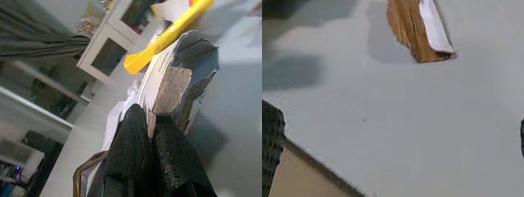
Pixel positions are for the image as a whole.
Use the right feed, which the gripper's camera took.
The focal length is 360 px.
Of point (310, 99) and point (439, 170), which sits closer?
point (439, 170)

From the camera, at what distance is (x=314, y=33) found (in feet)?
0.992

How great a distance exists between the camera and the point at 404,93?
0.782ft

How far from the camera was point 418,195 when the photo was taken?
0.184 meters

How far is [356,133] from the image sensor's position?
0.218 metres

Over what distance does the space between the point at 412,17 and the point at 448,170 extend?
0.445 feet

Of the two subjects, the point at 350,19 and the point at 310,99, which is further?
the point at 350,19

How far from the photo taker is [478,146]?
20.2cm

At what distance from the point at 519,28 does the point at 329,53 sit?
0.148 meters

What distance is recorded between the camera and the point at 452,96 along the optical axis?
9.12 inches

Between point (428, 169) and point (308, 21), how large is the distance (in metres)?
0.187

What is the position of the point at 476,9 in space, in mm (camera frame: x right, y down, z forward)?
(70, -75, 302)

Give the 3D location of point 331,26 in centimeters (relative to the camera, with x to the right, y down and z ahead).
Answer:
(-5.4, -6.3, 30.7)

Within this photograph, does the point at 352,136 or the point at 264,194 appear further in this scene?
the point at 352,136

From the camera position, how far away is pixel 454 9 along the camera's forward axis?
1.003 feet

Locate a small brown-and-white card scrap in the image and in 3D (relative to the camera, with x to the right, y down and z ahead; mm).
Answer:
(417, 22), at (19, -59, 276)

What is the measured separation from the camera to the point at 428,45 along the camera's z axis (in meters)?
0.262

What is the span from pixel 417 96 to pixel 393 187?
0.068m
